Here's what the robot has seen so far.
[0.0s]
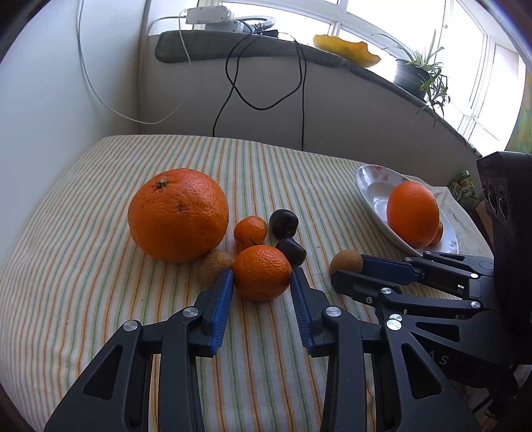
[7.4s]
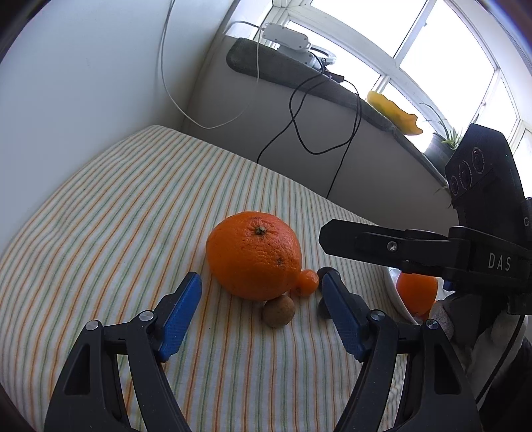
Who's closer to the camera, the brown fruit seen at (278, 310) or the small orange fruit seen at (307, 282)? the brown fruit
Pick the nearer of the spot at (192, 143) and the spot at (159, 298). the spot at (159, 298)
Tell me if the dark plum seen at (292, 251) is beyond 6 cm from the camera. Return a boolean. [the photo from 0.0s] true
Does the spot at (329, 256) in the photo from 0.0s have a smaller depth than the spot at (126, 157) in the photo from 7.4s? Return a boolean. true
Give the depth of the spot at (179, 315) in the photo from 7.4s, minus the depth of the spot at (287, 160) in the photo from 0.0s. -19.5 cm
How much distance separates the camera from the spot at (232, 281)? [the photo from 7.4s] 12.9 cm
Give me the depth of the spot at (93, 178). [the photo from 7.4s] 15.7 cm
